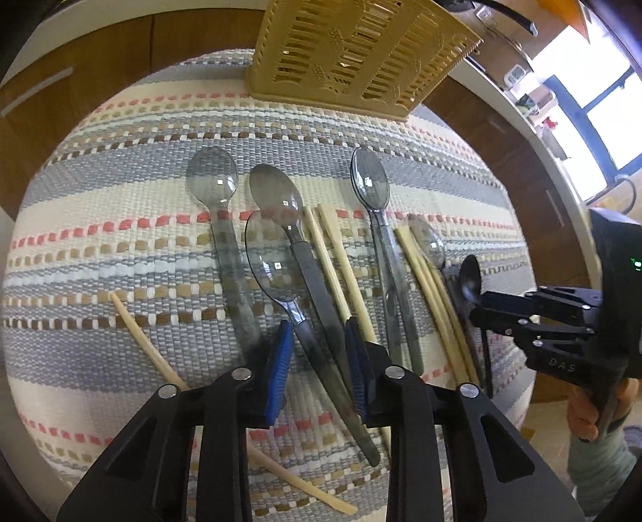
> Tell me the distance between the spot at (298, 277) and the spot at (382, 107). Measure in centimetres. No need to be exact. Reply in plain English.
The vector from the spot at (298, 277) to the spot at (382, 107) has a length of 20 cm.
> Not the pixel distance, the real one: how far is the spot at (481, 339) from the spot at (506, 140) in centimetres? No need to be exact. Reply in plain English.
From the spot at (481, 339) to the spot at (506, 140) it is 79 cm.
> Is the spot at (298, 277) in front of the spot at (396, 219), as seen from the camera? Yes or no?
Yes.
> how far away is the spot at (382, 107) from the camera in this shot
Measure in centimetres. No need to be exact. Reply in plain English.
In this image, the depth of the spot at (382, 107) is roughly 21 cm.
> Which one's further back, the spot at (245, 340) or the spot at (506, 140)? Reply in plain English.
Ranking the spot at (245, 340) and the spot at (506, 140) by depth, the farther comes out as the spot at (506, 140).
